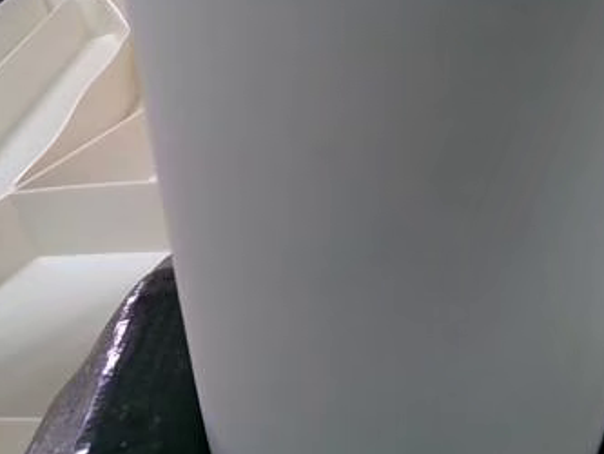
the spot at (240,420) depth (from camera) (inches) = 2.3
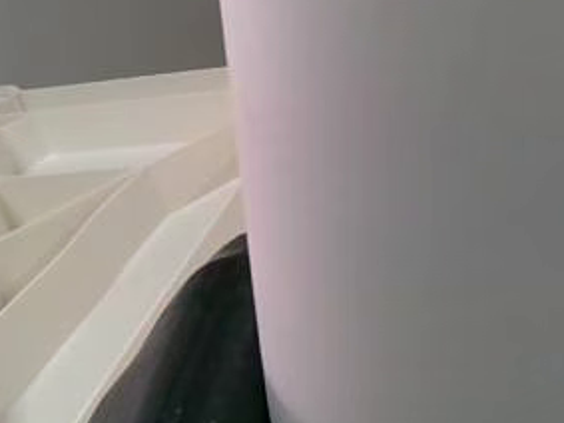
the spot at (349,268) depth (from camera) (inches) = 2.2
